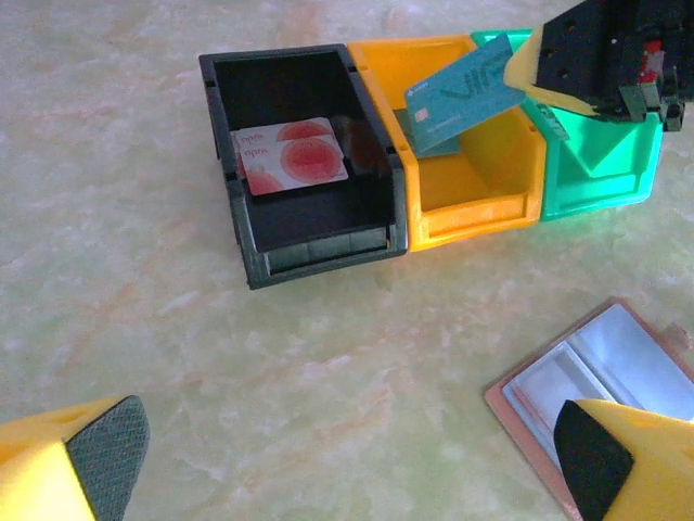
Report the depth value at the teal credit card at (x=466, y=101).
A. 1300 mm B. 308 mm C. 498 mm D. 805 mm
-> B.
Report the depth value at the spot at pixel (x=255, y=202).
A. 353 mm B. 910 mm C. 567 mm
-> A.
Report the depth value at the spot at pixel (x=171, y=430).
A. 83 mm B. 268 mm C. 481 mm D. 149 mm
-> B.
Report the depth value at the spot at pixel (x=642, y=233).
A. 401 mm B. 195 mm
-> A.
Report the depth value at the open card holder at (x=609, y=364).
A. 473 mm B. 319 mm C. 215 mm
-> B.
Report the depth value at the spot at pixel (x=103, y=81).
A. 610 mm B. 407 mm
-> B.
